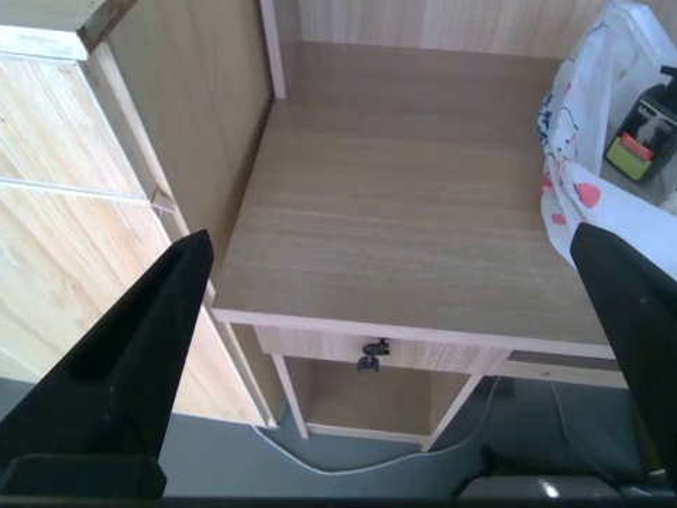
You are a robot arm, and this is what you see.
(1) What is the Euclidean distance between point 38,270 and point 642,367 in metres?
Solution: 0.592
(2) Find the real distance, not the image one, between point 536,345 and point 184,191. [metres]
Solution: 0.359
(3) Of point 642,367 and point 138,130, which one is farther from the camera?
Solution: point 138,130
(4) Tell me how far into the scene point 536,345 sits, measured from the camera. [metres]
Solution: 0.443
(5) What distance separates point 446,340 from the camera in metres?
Solution: 0.451
(6) Point 184,191 and point 38,270: which is further from the camera?
Solution: point 38,270
